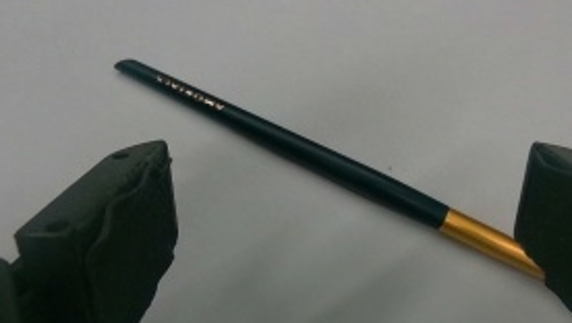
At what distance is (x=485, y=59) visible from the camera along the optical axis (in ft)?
0.496

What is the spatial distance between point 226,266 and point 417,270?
5.2 centimetres

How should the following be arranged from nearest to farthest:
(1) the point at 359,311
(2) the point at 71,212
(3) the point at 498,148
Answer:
(2) the point at 71,212 < (1) the point at 359,311 < (3) the point at 498,148

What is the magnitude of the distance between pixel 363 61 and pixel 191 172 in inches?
2.62

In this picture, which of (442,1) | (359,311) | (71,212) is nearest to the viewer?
(71,212)

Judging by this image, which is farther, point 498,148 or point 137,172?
point 498,148

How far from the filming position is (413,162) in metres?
0.135

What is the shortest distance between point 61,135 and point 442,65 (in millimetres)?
122

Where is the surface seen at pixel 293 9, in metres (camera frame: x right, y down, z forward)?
(0.003, -0.052, 0.158)

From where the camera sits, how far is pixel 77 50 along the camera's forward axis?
0.149 m

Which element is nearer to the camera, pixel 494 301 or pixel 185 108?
pixel 494 301

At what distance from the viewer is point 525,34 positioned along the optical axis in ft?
0.512

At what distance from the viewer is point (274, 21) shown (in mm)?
155

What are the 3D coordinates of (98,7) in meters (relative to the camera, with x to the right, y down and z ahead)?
(-0.062, -0.051, 0.156)

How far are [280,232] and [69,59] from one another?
0.287ft

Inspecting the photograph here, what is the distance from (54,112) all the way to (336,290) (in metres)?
0.098

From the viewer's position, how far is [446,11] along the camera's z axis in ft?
0.522

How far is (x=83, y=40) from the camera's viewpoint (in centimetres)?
15.1

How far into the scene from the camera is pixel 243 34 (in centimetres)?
15.3

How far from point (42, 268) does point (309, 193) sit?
0.076m

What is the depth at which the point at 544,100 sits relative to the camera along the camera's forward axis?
145 mm

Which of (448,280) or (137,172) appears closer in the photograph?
(137,172)

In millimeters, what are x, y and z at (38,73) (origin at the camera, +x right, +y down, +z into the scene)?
(-76, -27, 146)
